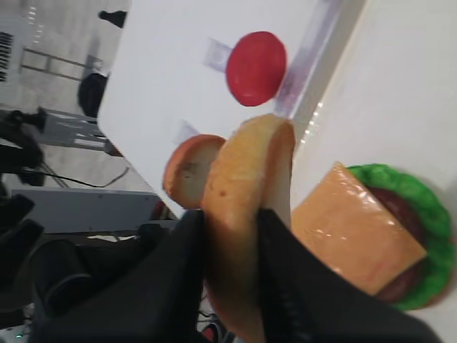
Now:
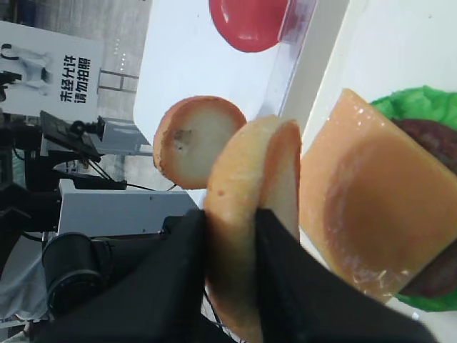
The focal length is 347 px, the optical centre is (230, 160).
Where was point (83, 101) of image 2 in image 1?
[3, 79]
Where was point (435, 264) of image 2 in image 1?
[389, 281]
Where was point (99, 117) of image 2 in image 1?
[40, 108]
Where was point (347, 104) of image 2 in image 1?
[336, 173]
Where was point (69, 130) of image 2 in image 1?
[6, 119]
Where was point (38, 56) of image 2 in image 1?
out of view
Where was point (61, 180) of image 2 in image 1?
[5, 175]
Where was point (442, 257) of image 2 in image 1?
[393, 278]
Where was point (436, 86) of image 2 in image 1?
[389, 160]
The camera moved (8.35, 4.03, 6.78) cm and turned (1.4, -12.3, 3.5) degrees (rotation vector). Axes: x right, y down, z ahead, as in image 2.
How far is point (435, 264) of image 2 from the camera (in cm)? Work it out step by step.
In image 1: (389, 281)
Lens distortion: small
With the camera's turn undone = (389, 281) rotated by (-1.4, 12.3, -3.5) degrees = (502, 294)
Parallax in x = 502 − 435 = 67 px
Pixels from centre = 502 − 230 = 272 px
Depth = (focal length × move right − pixels from centre × move ahead) ÷ parallax = (347 × 8.35 − 272 × 6.78) ÷ 67 = (2897.45 − 1844.16) ÷ 67 = 1053.29 ÷ 67 = 15.7 cm
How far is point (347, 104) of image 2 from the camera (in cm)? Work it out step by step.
In image 1: (336, 173)
Lens distortion: small
With the camera's turn undone = (336, 173) rotated by (-1.4, 12.3, -3.5) degrees = (426, 174)
Parallax in x = 426 − 347 = 79 px
Pixels from centre = 426 − 230 = 196 px
Depth = (focal length × move right − pixels from centre × move ahead) ÷ parallax = (347 × 8.35 − 196 × 6.78) ÷ 79 = (2897.45 − 1328.88) ÷ 79 = 1568.57 ÷ 79 = 19.9 cm
